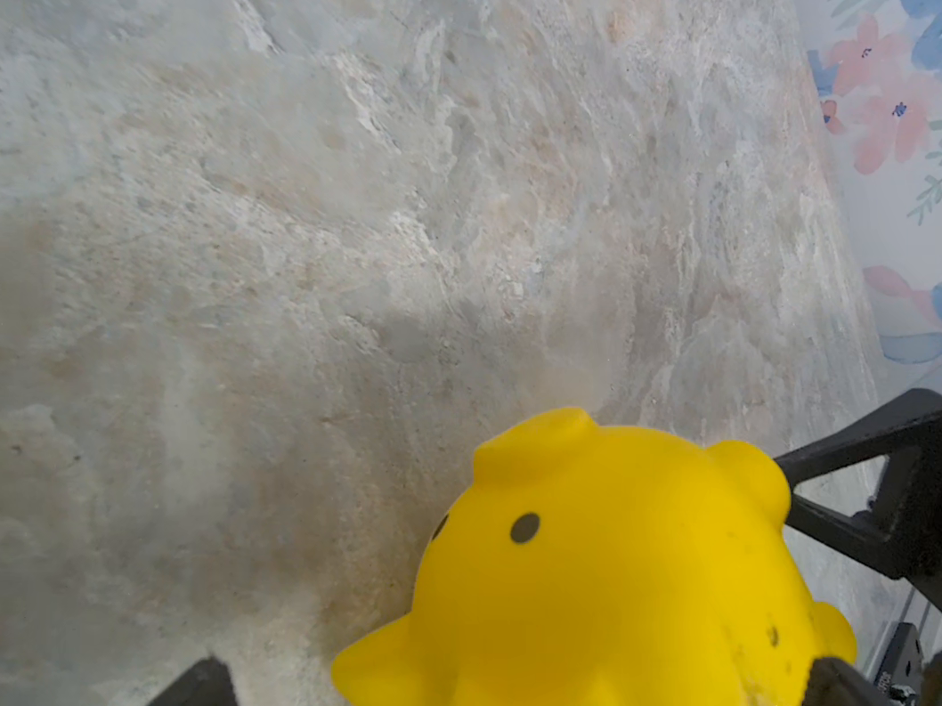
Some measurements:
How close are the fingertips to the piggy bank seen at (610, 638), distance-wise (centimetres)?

2.6

